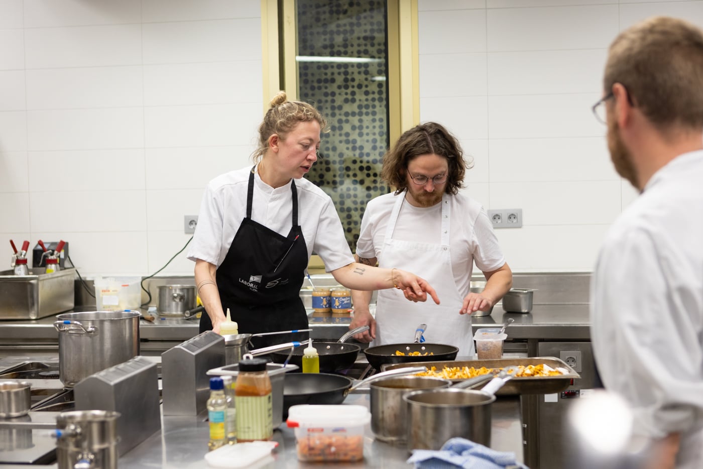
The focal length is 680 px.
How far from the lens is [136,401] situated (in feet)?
4.88

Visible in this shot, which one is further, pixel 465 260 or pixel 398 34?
pixel 398 34

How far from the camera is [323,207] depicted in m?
2.68

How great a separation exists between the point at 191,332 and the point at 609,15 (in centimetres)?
276

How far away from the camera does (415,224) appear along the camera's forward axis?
2633 mm

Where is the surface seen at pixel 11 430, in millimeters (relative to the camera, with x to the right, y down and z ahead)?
(-779, 448, 1553)

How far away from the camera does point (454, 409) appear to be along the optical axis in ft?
4.25

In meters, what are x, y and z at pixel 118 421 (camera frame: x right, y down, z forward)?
(-0.48, 0.38, 1.39)

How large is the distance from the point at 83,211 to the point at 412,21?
2180 millimetres

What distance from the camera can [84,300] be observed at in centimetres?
392

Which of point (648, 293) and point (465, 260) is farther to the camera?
point (465, 260)

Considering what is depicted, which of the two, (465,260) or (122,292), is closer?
(465,260)

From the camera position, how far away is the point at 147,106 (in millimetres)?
3902

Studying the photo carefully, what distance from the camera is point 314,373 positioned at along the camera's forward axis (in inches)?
69.6

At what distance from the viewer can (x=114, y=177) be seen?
3938 millimetres

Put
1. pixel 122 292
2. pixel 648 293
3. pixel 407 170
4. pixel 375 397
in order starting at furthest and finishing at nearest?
pixel 122 292 > pixel 407 170 > pixel 375 397 > pixel 648 293

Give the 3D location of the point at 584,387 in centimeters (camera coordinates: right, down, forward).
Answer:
(104, 69, 304)

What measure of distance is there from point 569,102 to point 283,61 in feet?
5.31

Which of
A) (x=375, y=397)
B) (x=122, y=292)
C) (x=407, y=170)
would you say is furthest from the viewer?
(x=122, y=292)

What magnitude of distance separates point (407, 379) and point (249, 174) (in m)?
1.33

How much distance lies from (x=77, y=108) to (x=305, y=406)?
10.2 ft

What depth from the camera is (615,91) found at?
3.62 ft

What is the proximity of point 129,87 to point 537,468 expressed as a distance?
117 inches
